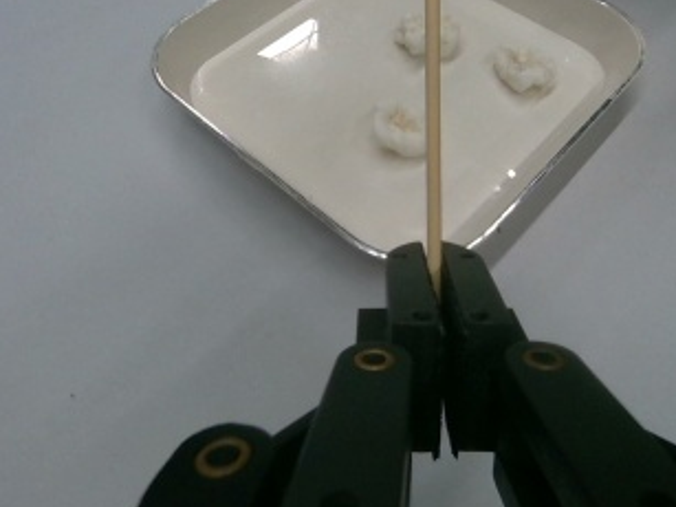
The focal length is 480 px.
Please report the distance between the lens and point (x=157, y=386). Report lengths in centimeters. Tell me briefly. Close to 14.5cm.
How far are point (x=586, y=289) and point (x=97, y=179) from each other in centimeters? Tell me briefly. Straight line: 17.7cm.
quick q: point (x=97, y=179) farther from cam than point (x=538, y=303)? yep
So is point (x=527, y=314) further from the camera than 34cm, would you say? nope
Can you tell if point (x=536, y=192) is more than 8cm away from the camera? yep
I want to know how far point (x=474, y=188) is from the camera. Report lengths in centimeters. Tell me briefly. The camera is 16.8cm from point (x=474, y=188).
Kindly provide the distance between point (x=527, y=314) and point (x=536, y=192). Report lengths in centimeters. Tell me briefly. About 4.7cm, straight-line.
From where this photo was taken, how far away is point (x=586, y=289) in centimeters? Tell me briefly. 14.8cm or so.
